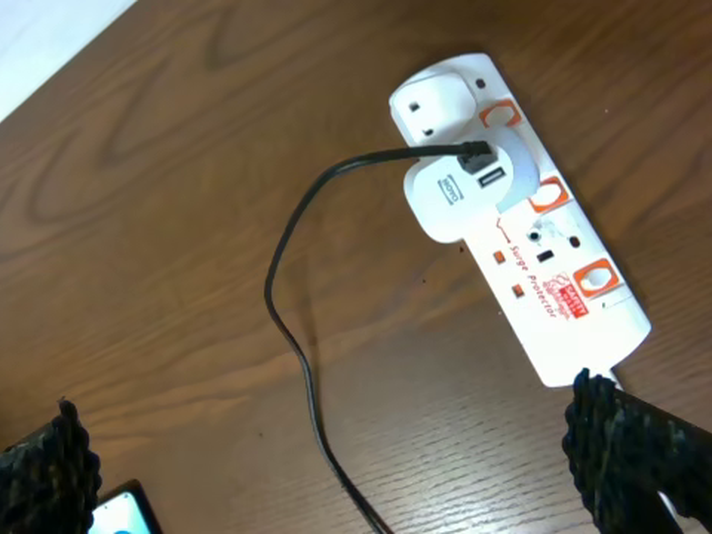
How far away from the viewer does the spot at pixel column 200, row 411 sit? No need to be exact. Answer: 386 millimetres
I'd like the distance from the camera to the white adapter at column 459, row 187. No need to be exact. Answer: 270 millimetres
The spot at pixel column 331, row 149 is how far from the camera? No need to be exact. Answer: 352 millimetres
